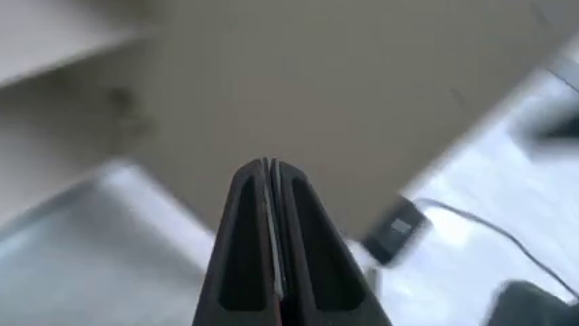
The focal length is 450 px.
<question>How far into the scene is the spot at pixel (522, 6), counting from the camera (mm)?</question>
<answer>427mm.</answer>
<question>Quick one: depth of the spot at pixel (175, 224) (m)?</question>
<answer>0.887m.</answer>
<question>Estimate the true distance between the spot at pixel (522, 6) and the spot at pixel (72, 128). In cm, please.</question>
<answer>68.7cm.</answer>
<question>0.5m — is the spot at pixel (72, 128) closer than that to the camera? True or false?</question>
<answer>False.</answer>
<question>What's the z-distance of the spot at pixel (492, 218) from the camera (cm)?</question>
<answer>143.9cm.</answer>
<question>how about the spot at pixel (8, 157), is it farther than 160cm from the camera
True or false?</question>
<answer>False.</answer>
